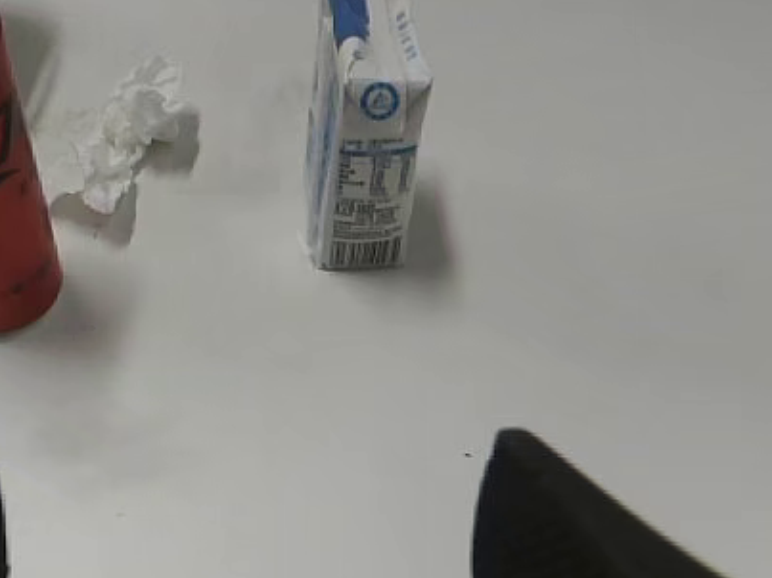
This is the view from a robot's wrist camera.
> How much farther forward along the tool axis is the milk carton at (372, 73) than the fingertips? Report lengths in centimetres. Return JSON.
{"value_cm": 25}
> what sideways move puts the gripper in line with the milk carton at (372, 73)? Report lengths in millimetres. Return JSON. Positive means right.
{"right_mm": 51}
